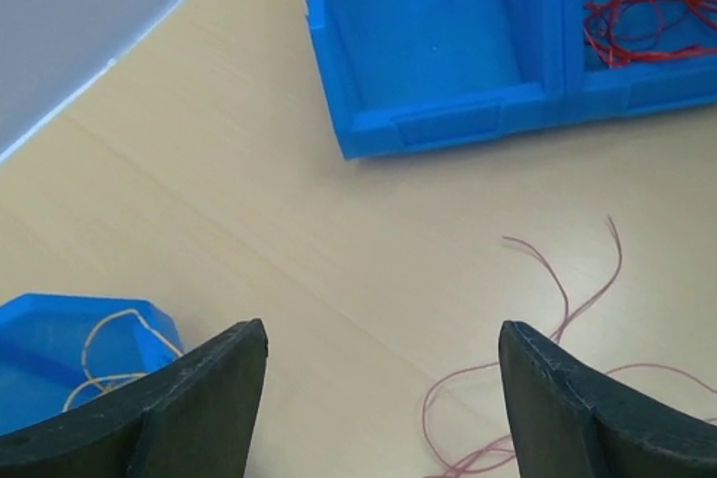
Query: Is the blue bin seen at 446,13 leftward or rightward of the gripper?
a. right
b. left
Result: a
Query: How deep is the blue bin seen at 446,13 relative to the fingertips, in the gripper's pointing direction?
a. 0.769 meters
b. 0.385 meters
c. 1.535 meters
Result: b
